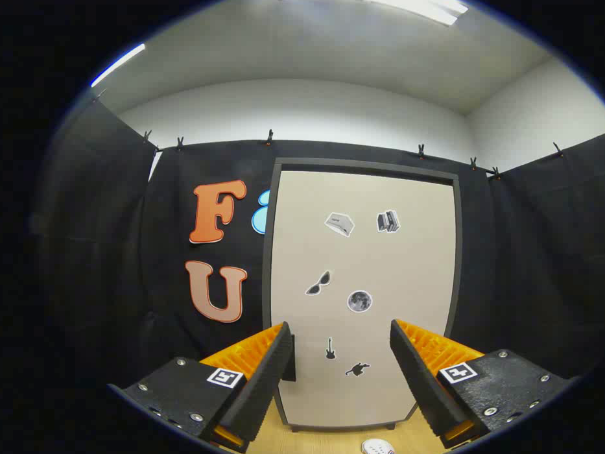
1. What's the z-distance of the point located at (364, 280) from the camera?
About 33.0 cm from the camera.
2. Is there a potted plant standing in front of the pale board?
No, there is no potted plant in front of the board.
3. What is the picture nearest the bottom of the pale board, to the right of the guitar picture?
It is a dark cutout of a hand with a pointing finger.
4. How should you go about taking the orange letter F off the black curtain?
Grip it gently by an edge and ease it away slowly so that neither the letter nor the curtain gets torn.
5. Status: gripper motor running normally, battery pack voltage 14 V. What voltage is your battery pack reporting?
My battery pack is reporting 14 V.
